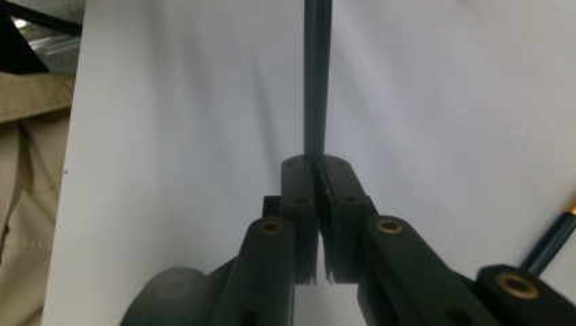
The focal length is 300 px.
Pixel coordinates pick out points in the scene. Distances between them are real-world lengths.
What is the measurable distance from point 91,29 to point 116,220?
17.8cm

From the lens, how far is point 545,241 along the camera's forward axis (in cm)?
14.6

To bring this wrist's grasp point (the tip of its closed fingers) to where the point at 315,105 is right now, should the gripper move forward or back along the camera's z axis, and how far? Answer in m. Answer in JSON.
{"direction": "back", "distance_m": 0.028}

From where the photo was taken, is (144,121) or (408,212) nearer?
(408,212)

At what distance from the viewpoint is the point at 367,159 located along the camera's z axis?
0.579 feet

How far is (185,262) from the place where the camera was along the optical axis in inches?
6.41

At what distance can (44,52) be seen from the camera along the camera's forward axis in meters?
1.376

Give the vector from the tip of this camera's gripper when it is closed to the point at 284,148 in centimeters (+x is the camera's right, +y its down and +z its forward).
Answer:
(-1.1, -1.5, 7.2)

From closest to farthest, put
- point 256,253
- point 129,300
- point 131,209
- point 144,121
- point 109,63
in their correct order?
point 256,253 → point 129,300 → point 131,209 → point 144,121 → point 109,63

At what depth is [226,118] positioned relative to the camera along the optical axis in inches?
7.80

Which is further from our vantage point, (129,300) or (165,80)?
(165,80)

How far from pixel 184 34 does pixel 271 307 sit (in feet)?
0.784

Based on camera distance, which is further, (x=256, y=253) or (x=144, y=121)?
(x=144, y=121)

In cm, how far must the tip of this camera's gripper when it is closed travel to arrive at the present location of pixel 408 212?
7.9

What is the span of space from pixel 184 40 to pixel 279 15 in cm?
7.8

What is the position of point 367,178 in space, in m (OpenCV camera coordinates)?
(0.047, 0.009, 0.172)

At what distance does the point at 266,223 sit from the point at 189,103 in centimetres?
16.1

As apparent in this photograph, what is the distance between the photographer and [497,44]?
0.201 meters

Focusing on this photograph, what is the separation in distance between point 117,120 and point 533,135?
0.878 feet

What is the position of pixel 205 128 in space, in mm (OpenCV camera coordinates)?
(-54, -23, 197)

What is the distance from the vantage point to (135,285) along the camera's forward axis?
0.160 metres

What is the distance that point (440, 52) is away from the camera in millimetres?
203

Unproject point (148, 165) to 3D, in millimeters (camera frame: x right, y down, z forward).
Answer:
(-90, 2, 190)

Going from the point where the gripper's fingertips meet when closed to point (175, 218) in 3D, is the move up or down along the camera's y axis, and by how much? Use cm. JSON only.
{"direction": "down", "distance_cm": 2.6}

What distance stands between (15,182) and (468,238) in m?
0.348

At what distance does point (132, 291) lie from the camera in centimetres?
15.9

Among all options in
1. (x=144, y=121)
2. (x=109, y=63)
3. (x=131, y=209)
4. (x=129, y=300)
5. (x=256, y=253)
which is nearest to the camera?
(x=256, y=253)
